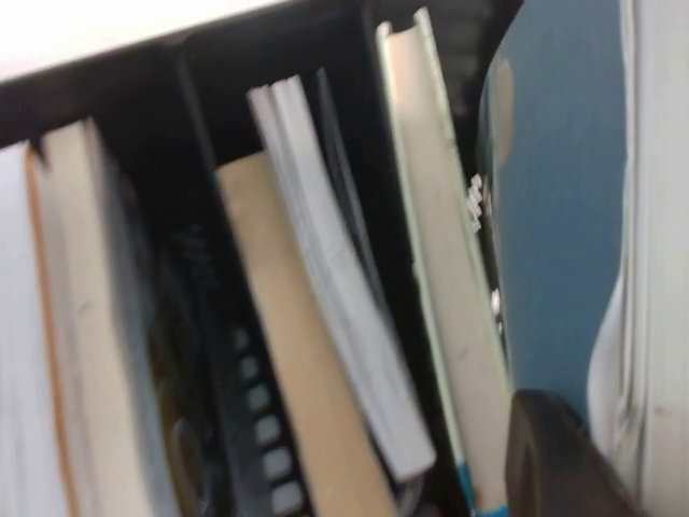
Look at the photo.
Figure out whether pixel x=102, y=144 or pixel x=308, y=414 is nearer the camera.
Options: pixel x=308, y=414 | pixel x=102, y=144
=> pixel x=308, y=414
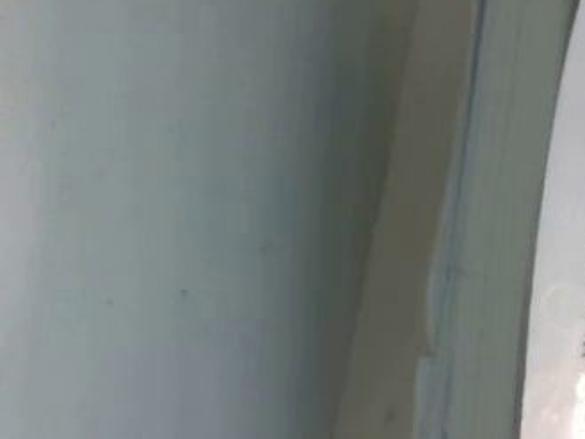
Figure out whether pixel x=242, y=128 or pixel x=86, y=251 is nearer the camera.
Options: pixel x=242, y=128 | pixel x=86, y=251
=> pixel x=86, y=251
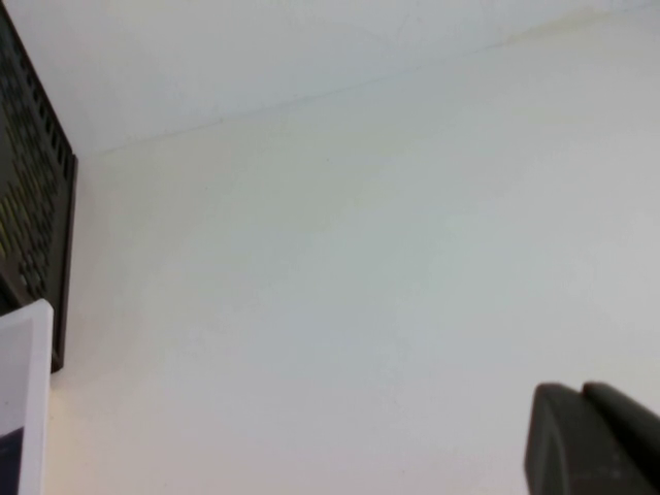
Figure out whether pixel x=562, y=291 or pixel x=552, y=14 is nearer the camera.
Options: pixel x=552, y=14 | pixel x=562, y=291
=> pixel x=562, y=291
